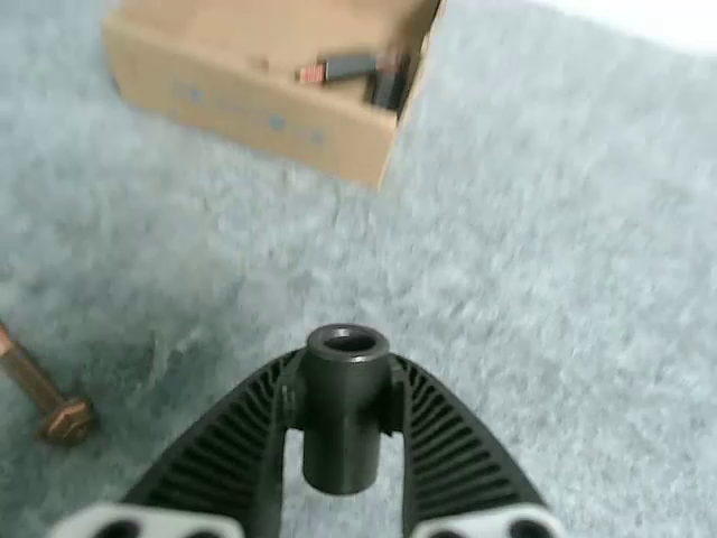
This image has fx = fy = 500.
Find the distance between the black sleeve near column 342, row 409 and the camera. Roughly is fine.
11 centimetres.
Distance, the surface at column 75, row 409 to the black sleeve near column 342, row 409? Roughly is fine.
14 centimetres.
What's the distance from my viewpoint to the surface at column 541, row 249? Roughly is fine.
29 centimetres.
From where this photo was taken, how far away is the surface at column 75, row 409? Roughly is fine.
20 centimetres.
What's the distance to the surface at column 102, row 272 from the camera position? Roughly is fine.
23 centimetres.
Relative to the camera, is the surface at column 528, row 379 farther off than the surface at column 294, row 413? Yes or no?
Yes.
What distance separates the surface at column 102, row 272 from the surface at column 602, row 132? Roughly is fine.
32 centimetres.
